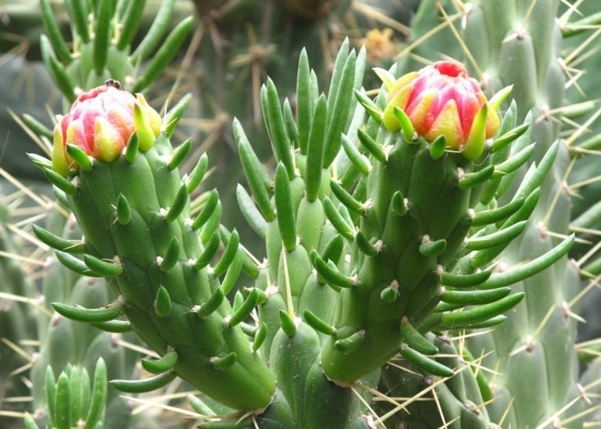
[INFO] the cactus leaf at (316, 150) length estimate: 0.048m
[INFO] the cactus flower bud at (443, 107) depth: 0.562m
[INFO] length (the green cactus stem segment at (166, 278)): 0.119m
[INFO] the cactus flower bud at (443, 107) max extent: 0.053m
